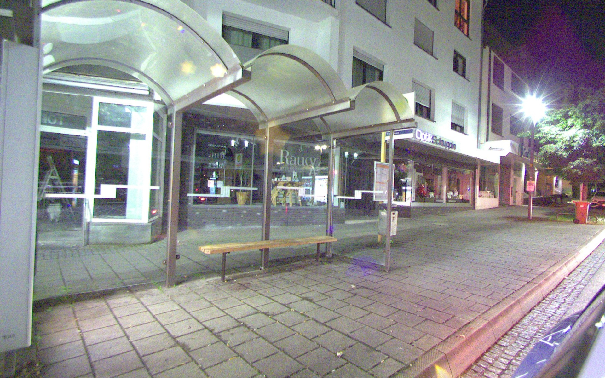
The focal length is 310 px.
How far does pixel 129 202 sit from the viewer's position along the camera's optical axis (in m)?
6.90

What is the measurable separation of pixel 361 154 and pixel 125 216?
9.70 metres

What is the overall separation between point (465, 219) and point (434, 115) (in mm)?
5011

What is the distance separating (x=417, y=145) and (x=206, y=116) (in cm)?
868

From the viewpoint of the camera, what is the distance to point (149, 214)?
7.78 m

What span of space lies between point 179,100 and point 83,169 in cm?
1434

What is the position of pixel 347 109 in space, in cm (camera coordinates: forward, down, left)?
(399, -93, -62)

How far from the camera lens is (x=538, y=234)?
9.04 metres

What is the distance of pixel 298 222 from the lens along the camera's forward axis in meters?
10.1

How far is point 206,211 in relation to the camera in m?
8.89

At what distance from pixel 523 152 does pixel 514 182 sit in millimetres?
5209

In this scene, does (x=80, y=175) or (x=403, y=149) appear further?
(x=80, y=175)

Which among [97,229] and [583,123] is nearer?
[97,229]

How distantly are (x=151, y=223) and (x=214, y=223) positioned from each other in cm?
249

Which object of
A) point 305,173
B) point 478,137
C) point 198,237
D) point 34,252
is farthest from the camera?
point 478,137

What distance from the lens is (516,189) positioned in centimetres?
2340

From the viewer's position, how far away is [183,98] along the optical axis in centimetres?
391

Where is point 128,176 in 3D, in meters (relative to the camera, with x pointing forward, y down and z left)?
(6.90, -0.18, 3.74)

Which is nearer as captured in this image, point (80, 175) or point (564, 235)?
point (564, 235)

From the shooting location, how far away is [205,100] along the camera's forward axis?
3.64 meters

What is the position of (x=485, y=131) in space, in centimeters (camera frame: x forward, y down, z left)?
(1844, -304, -1100)

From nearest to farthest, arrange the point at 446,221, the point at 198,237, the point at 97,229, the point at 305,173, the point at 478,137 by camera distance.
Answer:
the point at 97,229 → the point at 198,237 → the point at 446,221 → the point at 305,173 → the point at 478,137

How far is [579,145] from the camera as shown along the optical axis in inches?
532
